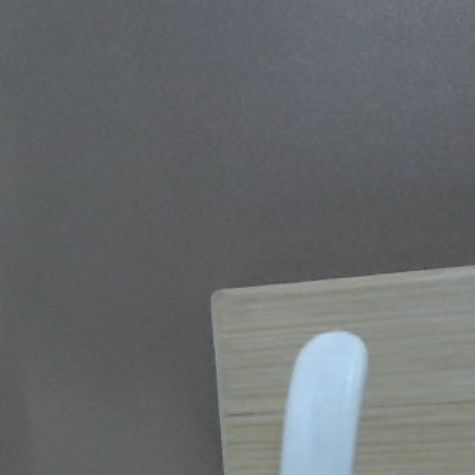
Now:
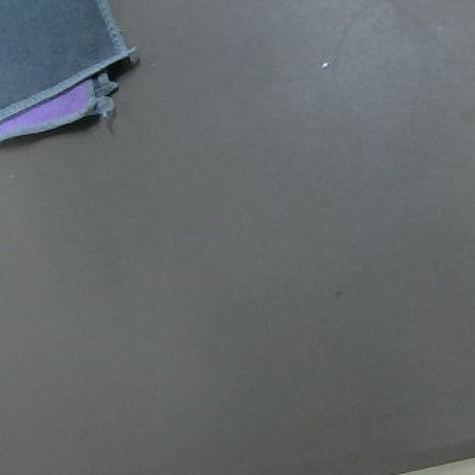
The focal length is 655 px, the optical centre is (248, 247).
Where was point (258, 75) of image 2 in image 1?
out of view
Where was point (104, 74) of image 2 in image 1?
out of view
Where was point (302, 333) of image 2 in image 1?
out of view
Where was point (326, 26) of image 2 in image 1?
out of view
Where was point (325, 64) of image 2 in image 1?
out of view
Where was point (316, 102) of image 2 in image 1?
out of view
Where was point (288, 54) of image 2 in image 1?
out of view
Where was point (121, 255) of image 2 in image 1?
out of view
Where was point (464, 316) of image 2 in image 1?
out of view
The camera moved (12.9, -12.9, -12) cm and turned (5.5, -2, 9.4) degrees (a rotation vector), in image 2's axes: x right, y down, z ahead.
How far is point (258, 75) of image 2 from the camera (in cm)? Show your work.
In image 1: out of view, so can't triangulate
Depth ≈ 36.5 cm
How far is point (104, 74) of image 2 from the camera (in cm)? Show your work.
In image 1: out of view, so can't triangulate
Depth ≈ 38.0 cm
